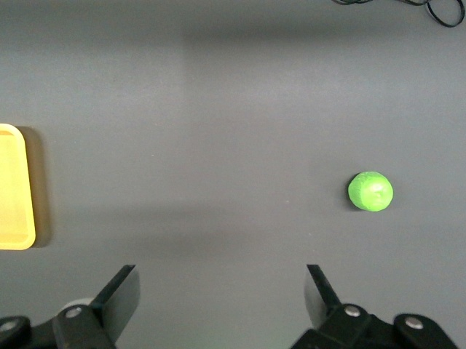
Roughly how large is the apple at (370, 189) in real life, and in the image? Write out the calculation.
True span ~ 7.3 cm
Opposite edges: (370, 171), (370, 211)
Span in the image = 211 - 171 = 40 px
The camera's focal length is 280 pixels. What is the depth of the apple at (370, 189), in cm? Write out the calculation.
Distance from the camera = focal length * true span / span in the image = 280 * 7.3 / 40 = 51.1 cm
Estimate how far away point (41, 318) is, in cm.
64.8
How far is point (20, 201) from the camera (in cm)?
60.0
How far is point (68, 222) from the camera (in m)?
0.605
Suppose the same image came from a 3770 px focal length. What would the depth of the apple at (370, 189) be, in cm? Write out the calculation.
Distance from the camera = focal length * true span / span in the image = 3770 * 7.3 / 40 = 688.0 cm
